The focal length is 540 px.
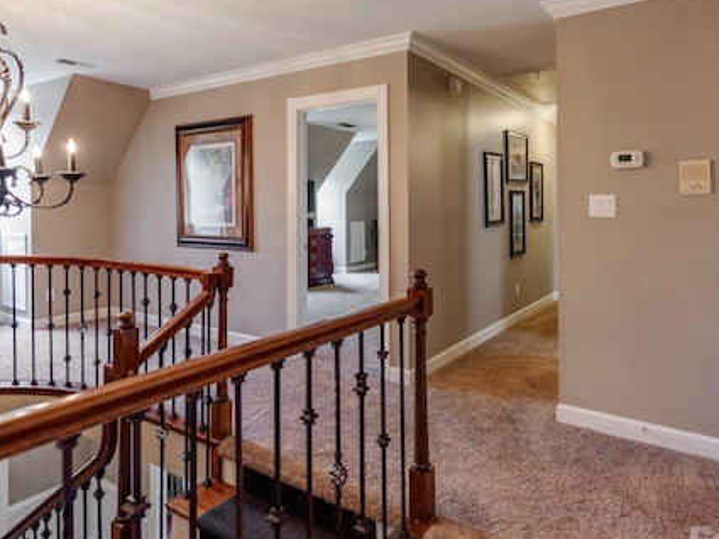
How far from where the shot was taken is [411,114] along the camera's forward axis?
144 inches

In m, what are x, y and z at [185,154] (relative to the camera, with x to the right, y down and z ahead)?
(-1.63, -1.08, 4.85)

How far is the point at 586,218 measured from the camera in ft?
10.1

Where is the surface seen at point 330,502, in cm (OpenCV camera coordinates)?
(-14, 102, 248)

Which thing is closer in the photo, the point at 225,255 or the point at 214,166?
the point at 225,255

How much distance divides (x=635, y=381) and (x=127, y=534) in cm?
254

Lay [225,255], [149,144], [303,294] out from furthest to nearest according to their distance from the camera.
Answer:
[149,144]
[303,294]
[225,255]

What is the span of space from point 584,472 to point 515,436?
1.36 ft

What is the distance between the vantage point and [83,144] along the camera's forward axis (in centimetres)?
493

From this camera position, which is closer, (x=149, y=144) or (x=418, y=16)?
(x=418, y=16)

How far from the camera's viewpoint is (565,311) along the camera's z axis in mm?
3174

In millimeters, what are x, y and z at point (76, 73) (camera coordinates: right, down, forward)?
(-2434, -1690, 4357)

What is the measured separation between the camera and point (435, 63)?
3.90m

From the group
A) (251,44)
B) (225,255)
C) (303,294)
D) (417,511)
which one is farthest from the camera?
(303,294)

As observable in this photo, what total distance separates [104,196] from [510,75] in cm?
421

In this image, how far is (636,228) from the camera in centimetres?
292

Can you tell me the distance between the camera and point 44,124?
469 cm

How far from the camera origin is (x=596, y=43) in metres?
2.93

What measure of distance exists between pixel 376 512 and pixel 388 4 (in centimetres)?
259

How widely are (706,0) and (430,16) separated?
1.39 m

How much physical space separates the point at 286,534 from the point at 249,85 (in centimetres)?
336

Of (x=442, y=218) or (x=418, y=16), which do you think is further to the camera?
(x=442, y=218)

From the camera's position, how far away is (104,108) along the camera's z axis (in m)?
4.83
